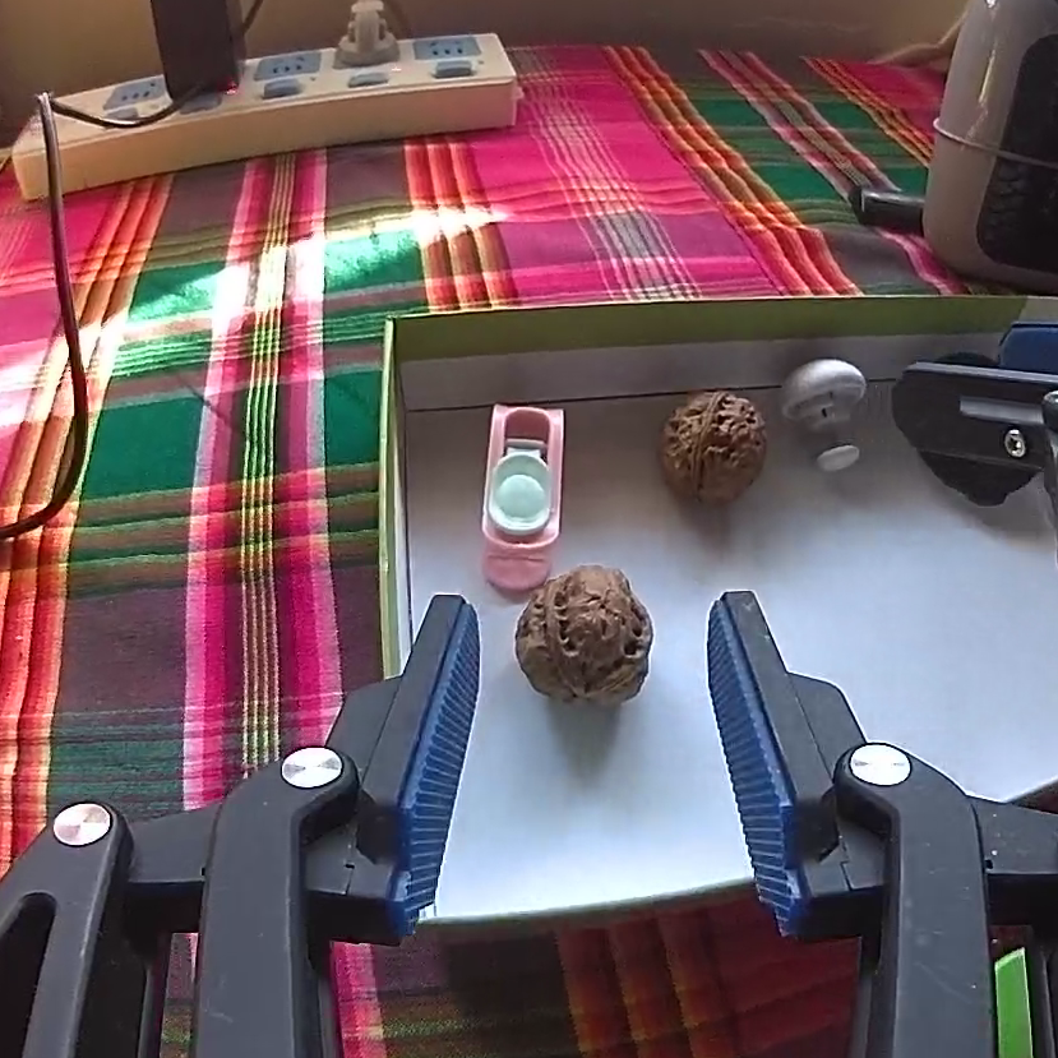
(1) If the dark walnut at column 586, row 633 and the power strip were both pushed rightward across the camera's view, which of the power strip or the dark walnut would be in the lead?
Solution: The dark walnut
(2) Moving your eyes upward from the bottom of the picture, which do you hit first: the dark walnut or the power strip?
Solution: The dark walnut
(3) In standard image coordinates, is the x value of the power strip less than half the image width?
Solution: Yes
